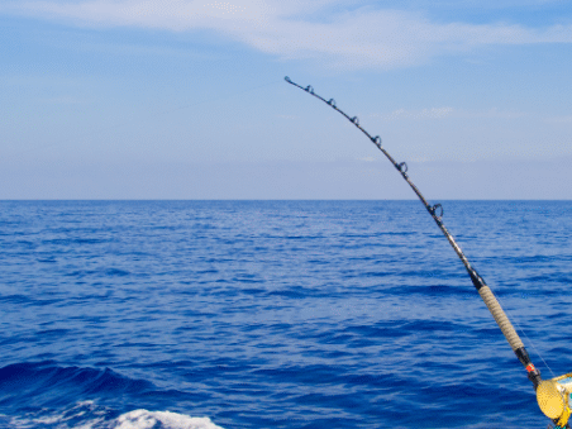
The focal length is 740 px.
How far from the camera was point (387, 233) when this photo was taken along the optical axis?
139 feet

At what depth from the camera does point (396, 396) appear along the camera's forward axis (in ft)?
26.9

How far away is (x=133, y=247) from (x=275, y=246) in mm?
6149

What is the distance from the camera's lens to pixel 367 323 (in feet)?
42.8

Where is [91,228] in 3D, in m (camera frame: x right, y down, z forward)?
(-12.52, 0.94, 48.74)

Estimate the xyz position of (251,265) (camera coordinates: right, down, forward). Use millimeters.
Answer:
(-1118, 1688, 24448)

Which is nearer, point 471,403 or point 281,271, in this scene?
point 471,403

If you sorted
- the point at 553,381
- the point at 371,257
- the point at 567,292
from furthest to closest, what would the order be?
the point at 371,257 → the point at 567,292 → the point at 553,381

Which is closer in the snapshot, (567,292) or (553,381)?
(553,381)

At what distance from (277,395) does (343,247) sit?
23257 mm

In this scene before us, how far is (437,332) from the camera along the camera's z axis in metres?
12.1

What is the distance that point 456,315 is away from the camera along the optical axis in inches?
540

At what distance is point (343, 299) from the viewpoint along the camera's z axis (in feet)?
52.7

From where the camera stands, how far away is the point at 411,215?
71.6 m

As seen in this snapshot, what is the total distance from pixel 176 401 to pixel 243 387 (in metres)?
0.93

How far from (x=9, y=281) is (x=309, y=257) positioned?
10343mm

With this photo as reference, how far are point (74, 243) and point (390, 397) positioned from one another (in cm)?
2865

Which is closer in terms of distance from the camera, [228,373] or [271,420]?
[271,420]

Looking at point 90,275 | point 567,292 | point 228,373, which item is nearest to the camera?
point 228,373

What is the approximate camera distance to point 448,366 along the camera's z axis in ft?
31.4

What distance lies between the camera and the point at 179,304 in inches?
626

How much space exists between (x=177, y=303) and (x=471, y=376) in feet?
27.8

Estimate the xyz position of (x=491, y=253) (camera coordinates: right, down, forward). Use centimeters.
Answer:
(753, 145, 2646)
